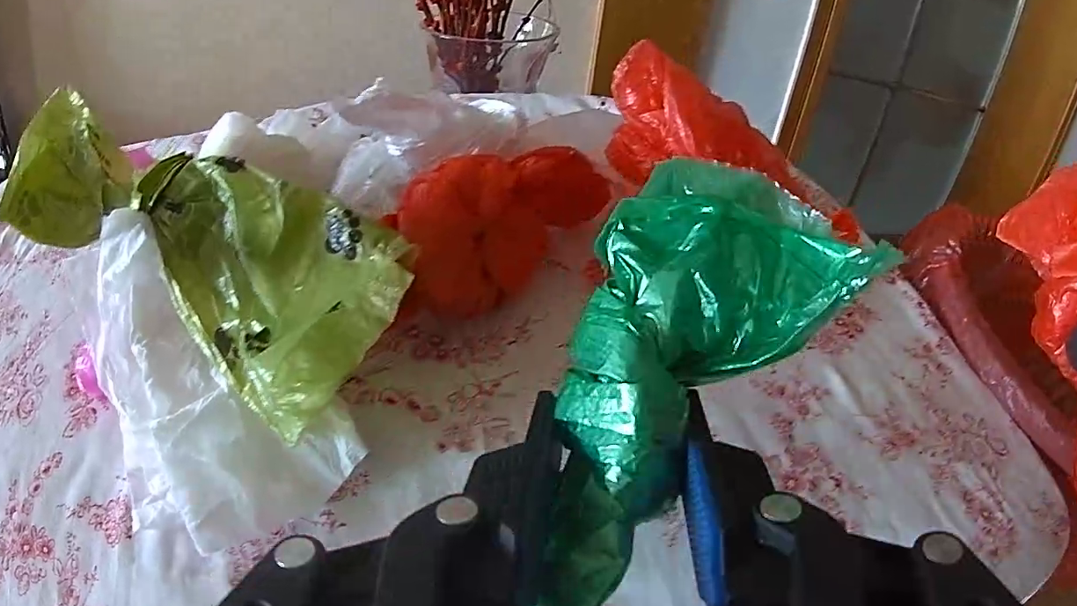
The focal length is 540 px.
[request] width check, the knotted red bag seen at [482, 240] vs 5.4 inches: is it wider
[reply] No
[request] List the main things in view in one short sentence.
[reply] Several plastic bags in various colours, a floral tablecloth, a glass vase with reddish stems, and a black gripper are in view.
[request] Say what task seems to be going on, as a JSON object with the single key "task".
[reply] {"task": "handling a knotted green plastic bag with the gripper"}
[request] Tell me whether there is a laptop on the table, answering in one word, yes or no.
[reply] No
